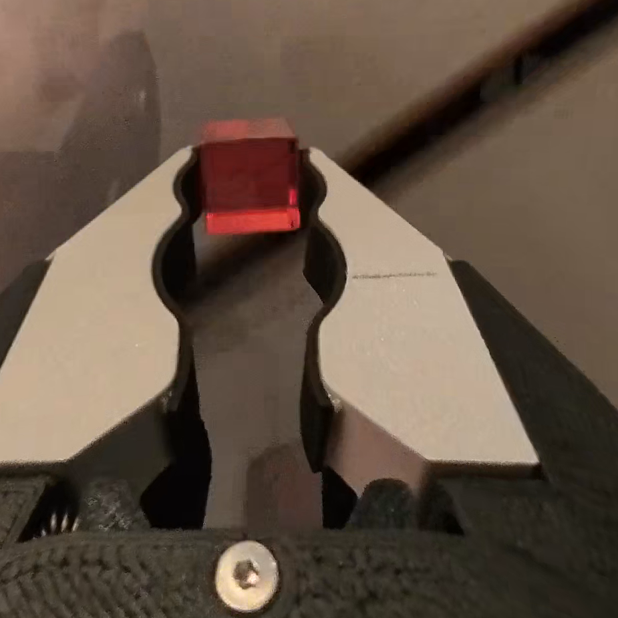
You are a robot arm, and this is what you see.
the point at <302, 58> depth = 19.4 cm
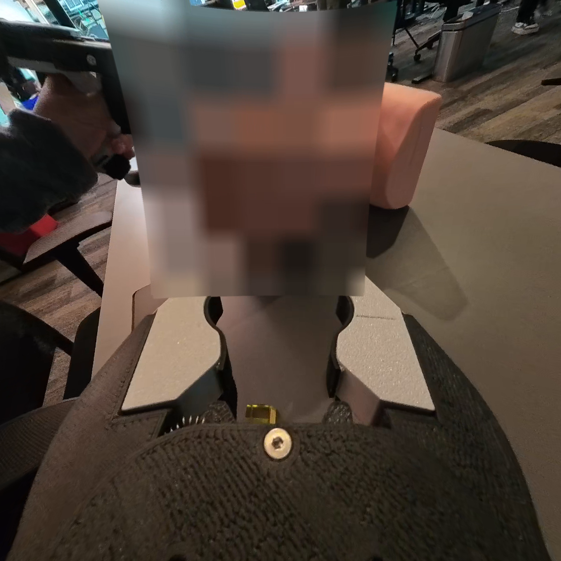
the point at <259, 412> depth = 24.3 cm
